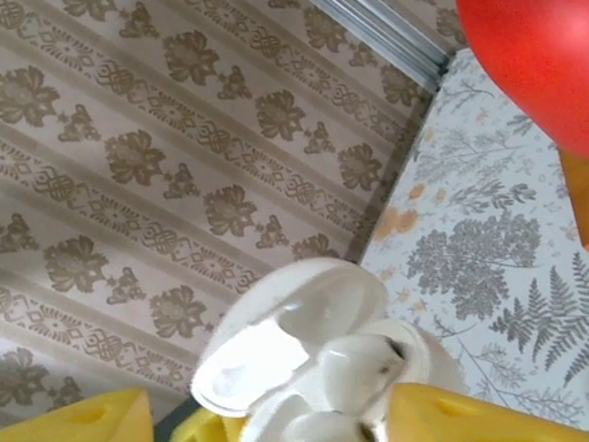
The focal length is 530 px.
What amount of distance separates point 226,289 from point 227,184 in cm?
13.3

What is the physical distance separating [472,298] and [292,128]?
0.335 meters

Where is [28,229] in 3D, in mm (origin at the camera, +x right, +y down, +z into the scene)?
(-297, 9, 569)

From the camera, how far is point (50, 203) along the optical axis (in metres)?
0.578

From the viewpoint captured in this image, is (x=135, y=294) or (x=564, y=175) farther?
(x=135, y=294)

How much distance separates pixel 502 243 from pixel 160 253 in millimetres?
381

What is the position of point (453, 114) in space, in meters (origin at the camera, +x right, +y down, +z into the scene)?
(0.190, -0.127, 0.638)

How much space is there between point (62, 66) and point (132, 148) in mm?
119

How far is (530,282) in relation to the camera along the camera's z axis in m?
0.431

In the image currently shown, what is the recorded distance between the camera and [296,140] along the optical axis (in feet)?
2.298

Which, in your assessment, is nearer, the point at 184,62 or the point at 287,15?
the point at 184,62

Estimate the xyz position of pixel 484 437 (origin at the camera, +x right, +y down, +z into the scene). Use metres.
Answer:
(0.026, 0.029, 0.073)

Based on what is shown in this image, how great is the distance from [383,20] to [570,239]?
42.5 centimetres

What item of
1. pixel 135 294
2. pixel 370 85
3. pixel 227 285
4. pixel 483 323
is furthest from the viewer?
pixel 370 85

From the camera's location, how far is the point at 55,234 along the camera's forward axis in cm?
58.1

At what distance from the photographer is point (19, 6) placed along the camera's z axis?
1.823ft

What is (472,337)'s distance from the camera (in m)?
0.453

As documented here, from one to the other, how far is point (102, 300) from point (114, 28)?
319 millimetres

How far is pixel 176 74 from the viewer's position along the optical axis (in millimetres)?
631

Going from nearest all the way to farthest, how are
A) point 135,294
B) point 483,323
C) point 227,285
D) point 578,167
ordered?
point 578,167 < point 483,323 < point 135,294 < point 227,285

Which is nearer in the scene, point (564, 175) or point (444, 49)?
point (564, 175)

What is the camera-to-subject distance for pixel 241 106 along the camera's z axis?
66.7 centimetres

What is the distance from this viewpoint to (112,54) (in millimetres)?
599
